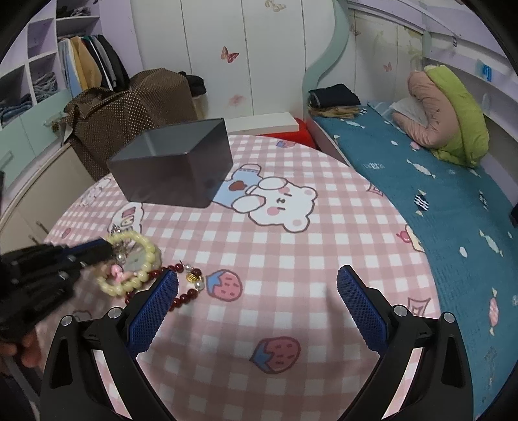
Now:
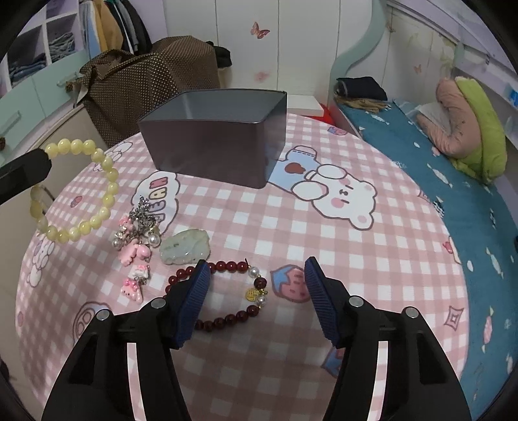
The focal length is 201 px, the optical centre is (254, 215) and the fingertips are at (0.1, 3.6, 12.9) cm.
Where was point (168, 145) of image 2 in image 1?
[134, 180]
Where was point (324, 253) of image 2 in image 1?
[255, 257]
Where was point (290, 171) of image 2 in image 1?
[233, 189]
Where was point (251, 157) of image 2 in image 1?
[190, 182]
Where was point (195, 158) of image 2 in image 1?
[155, 189]
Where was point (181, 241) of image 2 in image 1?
[139, 257]
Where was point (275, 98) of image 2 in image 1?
[211, 126]
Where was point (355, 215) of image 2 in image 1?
[290, 220]
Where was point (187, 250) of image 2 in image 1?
[143, 263]
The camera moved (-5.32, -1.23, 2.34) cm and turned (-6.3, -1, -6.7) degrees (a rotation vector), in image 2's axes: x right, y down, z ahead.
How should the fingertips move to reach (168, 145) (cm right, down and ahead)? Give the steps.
In image 1: (134, 180)
Lens distortion: too large to triangulate
Estimated depth ≈ 18.5 cm
Right of the camera ≈ -8.9 cm
Down from the camera ≈ -7.2 cm
From the fingertips = (right, down, depth) − fingertips = (-8.9, -7.2, 18.5) − (0.1, 3.6, 12.9) = (-9.0, -10.8, 5.6) cm
If I closed now, would that point be between the fingertips? no
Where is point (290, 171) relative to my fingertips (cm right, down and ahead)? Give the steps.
In image 1: (233, 189)
Lens distortion: small
With the camera's turn undone = (233, 189) rotated by (6.3, 1, 6.7) degrees = (241, 164)
Parallax in x = 241 − 290 = -49 px
Pixels from centre = 241 − 254 = -13 px
Depth = (focal length × move right − pixels from centre × move ahead) ÷ parallax = (201 × (-5.32) − (-13) × 2.34) ÷ (-49) = (-1069.32 − (-30.42)) ÷ (-49) = -1038.9 ÷ (-49) = 21.2 cm
Right of the camera ≈ 3.9 cm
Down from the camera ≈ -4.8 cm
From the fingertips = (right, down, depth) − fingertips = (3.9, -4.8, 21.2) − (0.1, 3.6, 12.9) = (3.8, -8.4, 8.3) cm
If I closed now, would that point be between the fingertips? no
